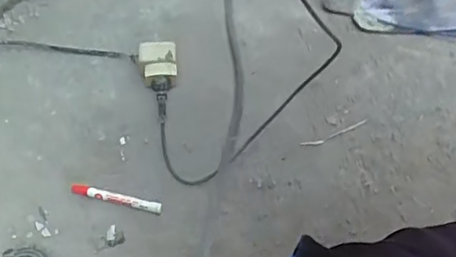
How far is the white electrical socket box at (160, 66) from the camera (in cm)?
92.6
